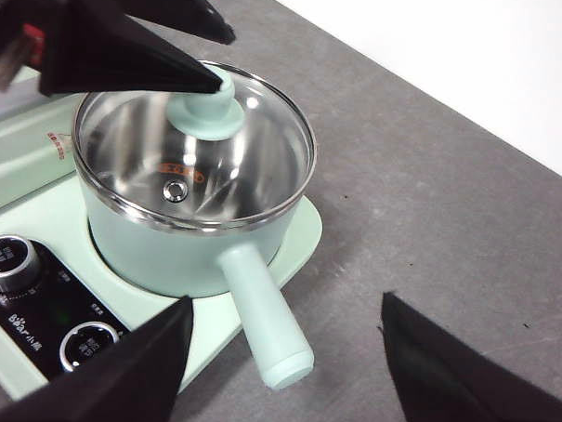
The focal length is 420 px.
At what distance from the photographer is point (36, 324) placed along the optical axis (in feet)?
0.882

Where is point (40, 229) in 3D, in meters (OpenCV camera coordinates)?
(-0.176, 0.013, 0.311)

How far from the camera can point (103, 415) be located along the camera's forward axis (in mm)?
75

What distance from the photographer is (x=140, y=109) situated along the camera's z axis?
0.286m

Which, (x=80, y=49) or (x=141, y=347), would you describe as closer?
(x=141, y=347)

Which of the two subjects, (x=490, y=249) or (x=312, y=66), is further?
(x=312, y=66)

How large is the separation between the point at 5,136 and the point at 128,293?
0.477 feet

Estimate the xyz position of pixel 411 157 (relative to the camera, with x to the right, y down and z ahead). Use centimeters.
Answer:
(17.5, -7.2, 56.0)

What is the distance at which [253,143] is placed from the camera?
0.298 metres

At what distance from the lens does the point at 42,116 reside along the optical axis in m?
0.324

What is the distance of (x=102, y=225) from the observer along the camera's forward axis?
0.887 ft

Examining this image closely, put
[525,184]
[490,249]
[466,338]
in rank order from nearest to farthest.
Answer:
1. [466,338]
2. [490,249]
3. [525,184]

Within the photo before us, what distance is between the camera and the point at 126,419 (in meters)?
0.083

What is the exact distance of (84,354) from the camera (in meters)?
0.248

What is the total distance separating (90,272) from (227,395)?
0.450 feet

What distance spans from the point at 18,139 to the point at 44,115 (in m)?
0.028

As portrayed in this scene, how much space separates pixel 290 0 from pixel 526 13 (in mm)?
381

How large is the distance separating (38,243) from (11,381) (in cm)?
9.6

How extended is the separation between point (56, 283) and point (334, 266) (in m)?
0.246

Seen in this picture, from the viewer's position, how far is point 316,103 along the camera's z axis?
0.587m

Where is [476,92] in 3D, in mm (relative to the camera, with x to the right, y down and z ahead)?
(293, -178, 628)

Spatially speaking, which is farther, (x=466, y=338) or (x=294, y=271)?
(x=466, y=338)

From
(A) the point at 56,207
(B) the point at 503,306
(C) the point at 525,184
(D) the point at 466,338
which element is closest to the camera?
(A) the point at 56,207
